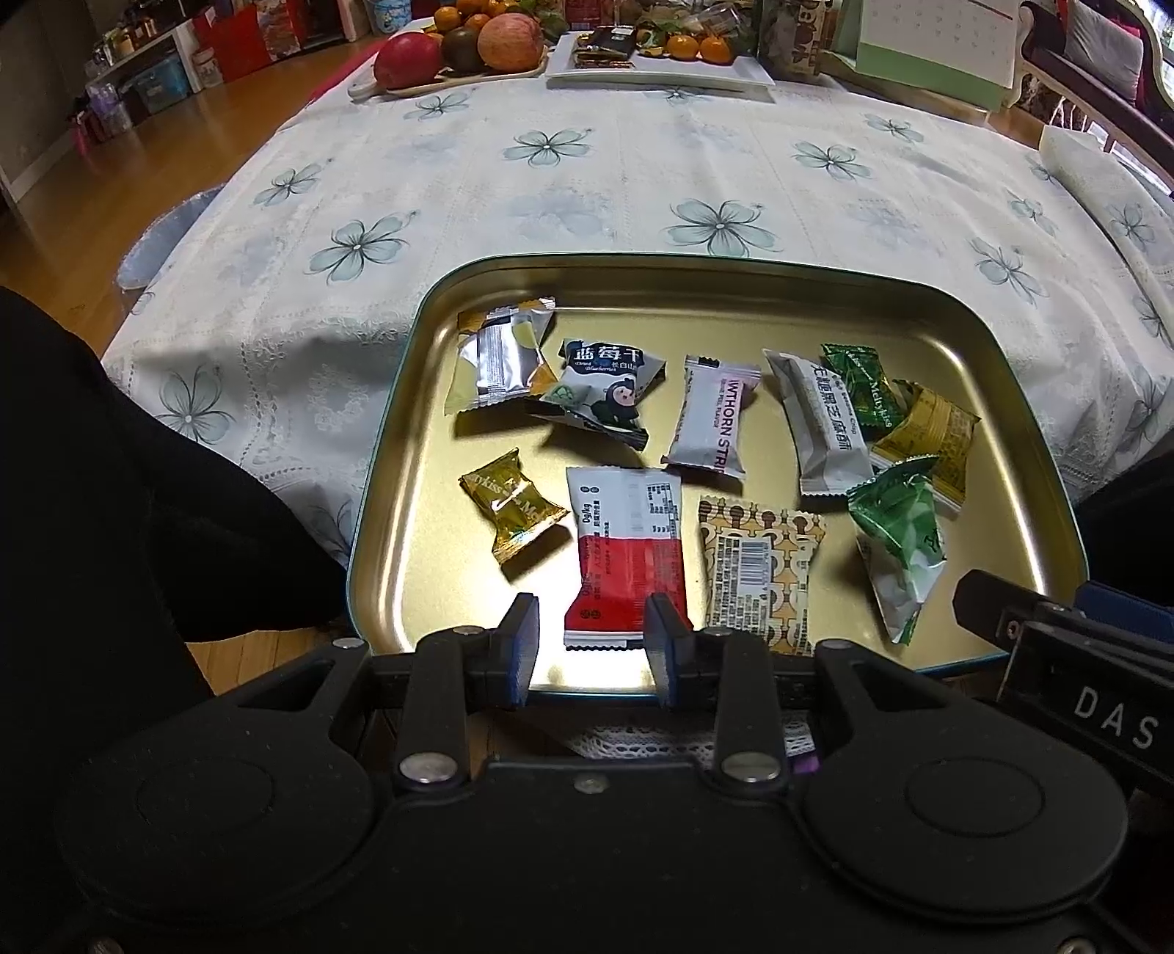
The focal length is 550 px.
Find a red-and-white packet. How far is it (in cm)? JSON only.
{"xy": [628, 547], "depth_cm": 20.8}
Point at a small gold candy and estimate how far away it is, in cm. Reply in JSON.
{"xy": [513, 505], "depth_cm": 21.6}
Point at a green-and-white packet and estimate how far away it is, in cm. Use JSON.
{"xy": [899, 535], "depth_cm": 18.7}
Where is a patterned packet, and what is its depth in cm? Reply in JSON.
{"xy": [759, 561], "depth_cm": 19.5}
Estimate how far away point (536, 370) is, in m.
0.244
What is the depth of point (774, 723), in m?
0.069
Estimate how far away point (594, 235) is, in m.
0.332
